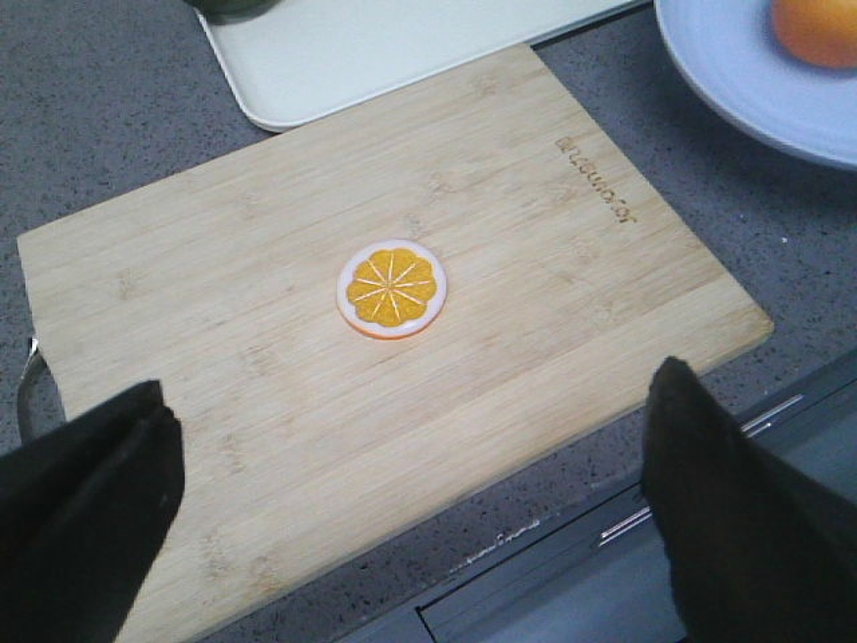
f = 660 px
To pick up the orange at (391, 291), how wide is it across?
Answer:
55 mm
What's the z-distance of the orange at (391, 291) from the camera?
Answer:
336 mm
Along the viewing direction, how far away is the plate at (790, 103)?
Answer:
384 mm
